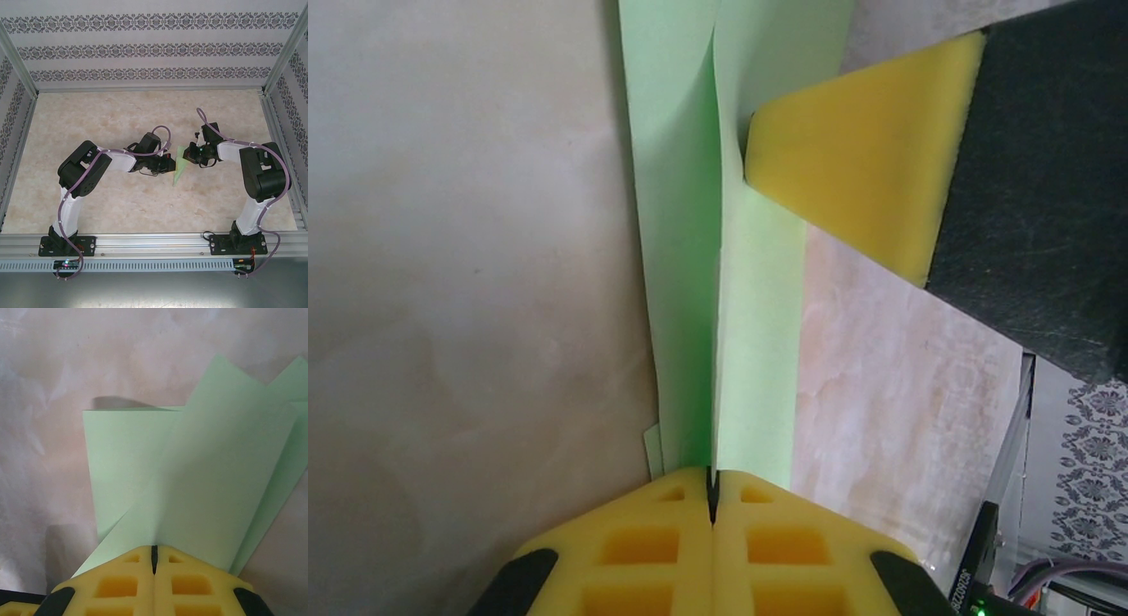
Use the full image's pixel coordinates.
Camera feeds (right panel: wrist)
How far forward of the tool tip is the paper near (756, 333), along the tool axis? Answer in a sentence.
Looking down the gripper's axis, the fingertips are behind the paper near (756, 333) by 24 millimetres.
